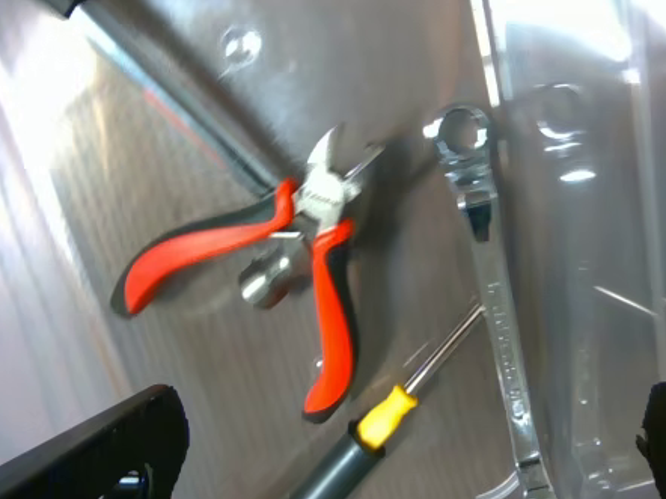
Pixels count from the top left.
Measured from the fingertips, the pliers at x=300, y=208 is 9.2 cm away.
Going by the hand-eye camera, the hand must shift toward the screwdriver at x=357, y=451 down.
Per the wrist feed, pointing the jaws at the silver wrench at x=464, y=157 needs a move up.
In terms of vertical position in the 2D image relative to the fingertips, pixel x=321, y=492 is further down.
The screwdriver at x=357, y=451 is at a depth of 19.1 cm.
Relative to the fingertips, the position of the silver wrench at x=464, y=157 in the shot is higher.
